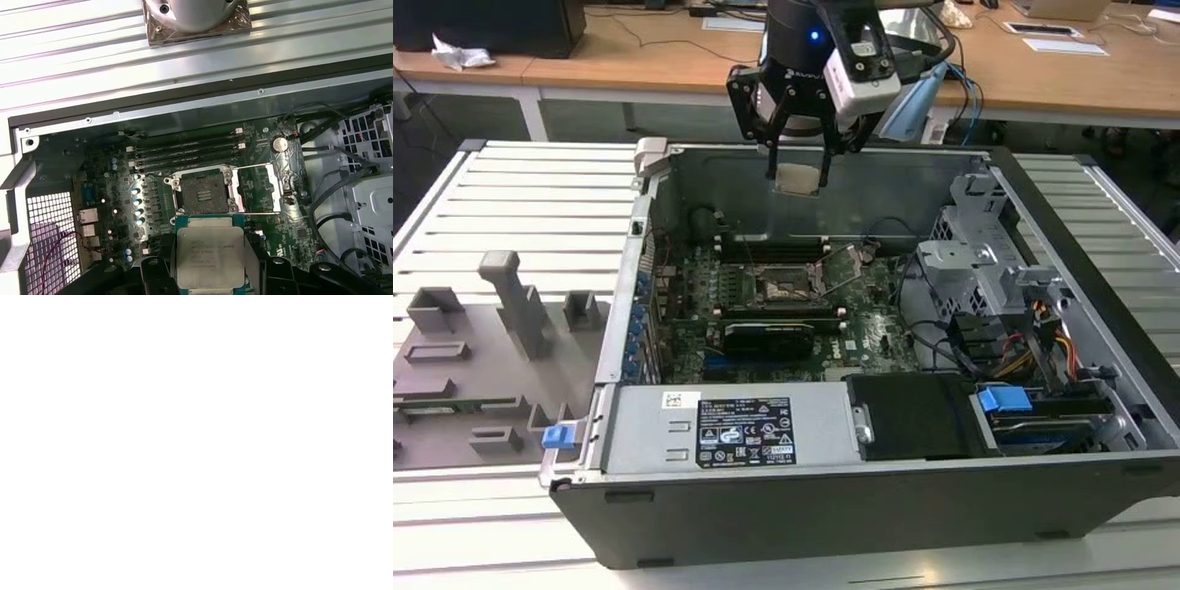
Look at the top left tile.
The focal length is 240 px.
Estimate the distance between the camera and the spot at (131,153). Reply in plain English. It's roughly 32.5 centimeters from the lens.
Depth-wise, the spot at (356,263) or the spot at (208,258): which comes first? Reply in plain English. The spot at (208,258), I think.
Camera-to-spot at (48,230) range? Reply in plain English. About 24.9 centimeters from the camera.
